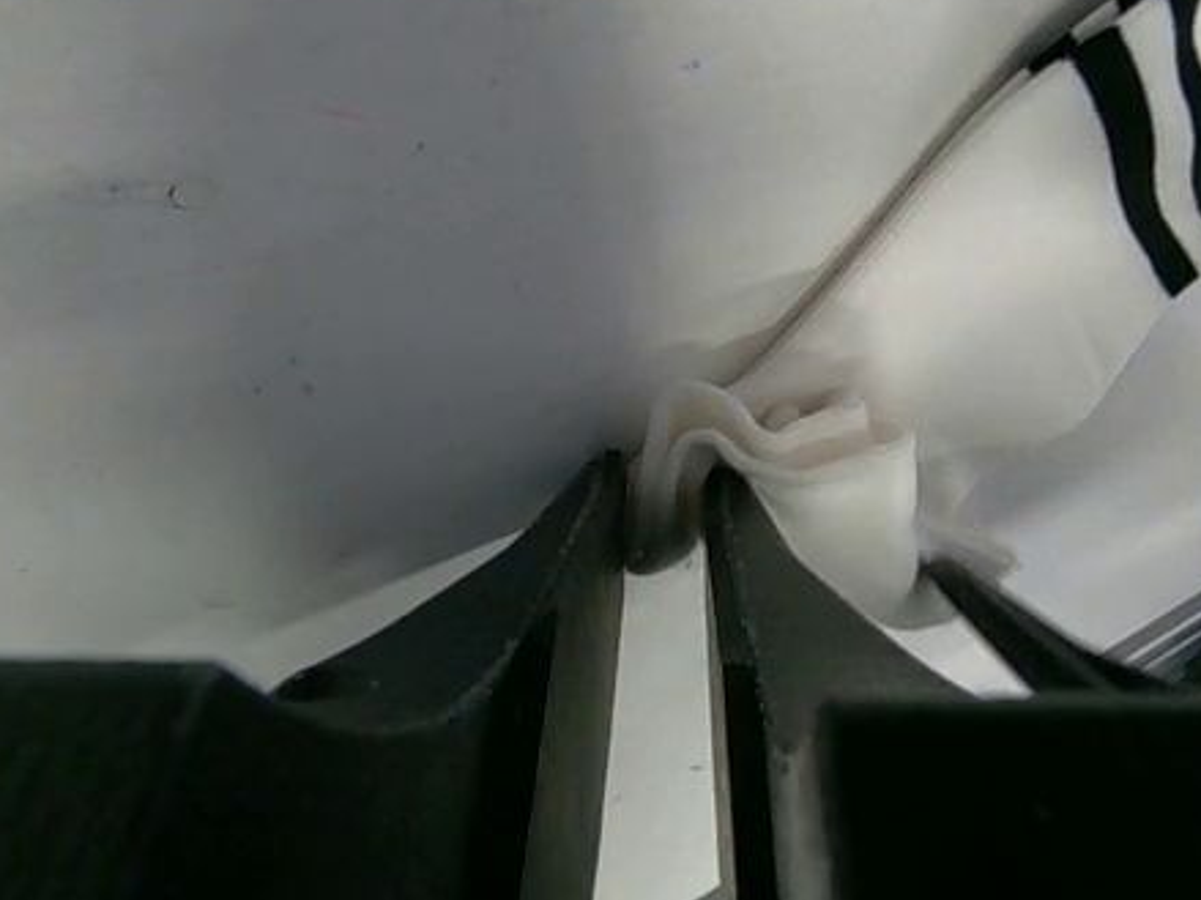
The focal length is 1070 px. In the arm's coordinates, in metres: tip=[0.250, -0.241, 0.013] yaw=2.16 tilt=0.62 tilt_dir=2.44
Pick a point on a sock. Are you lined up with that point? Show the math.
Sock: pixel (969, 326)
Spot straight below the gripper: (664, 487)
Error right in the image ≈ 0.058 m
Error up in the image ≈ 0.002 m
Image right, in the arm's axes = (cos(yaw), sin(yaw)) = (cos(2.16), sin(2.16)) = (-0.556, 0.831)
Image up, in the arm's axes = (-sin(yaw), cos(yaw)) = (-0.831, -0.556)
Move = error right × image right + error up × image up = 0.058 × (-0.556, 0.831) + 0.002 × (-0.831, -0.556) = (-0.034, 0.047) m
Target = tip + move = (0.250, -0.241) + (-0.034, 0.047) = (0.216, -0.194) m
Length of the move = √((-0.034)² + 0.047²) = 0.058 m
Lined up (within 0.02 m)? 0.058 ≥ 0.02, so no
